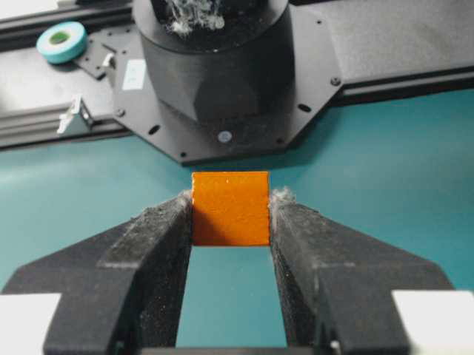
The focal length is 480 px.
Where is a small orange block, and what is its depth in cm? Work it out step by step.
Location: (231, 214)
Opposite edges: (231, 172), (231, 245)
Apparent size = 245 - 172 = 73 px
Physical size ≈ 2.4 cm
Depth = focal length * physical size / apparent size = 480 * 2.4 / 73 = 15.8 cm
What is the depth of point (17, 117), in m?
0.407
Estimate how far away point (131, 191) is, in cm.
35.8
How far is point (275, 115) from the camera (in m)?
0.352
